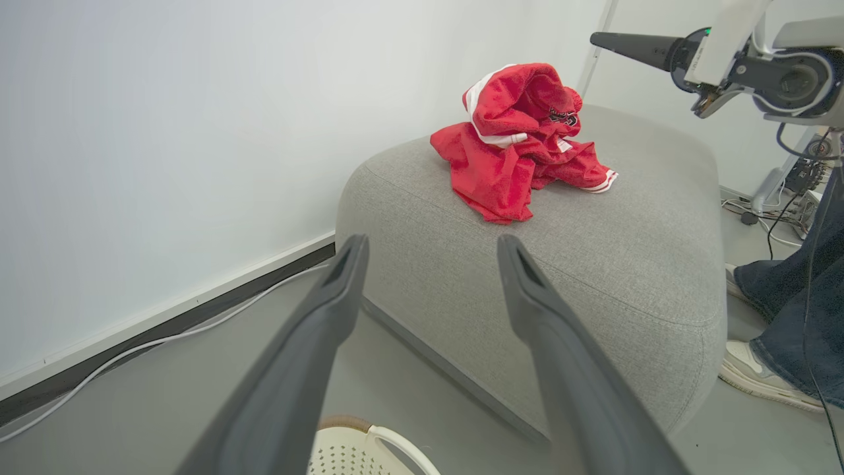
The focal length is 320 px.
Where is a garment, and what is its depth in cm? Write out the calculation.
Location: (508, 150)
Opposite edges: (451, 177), (578, 117)
Apparent span = √((578 − 451)² + (177 − 117)²) = 140 px
Real span ≈ 17.0 cm
Distance = focal length × real span / apparent span = 320 × 17.0 / 140 = 38.9 cm
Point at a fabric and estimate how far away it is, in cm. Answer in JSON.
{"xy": [643, 291], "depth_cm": 31.0}
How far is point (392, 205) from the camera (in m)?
0.438
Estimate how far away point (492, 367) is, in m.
0.397
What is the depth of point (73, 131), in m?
0.319
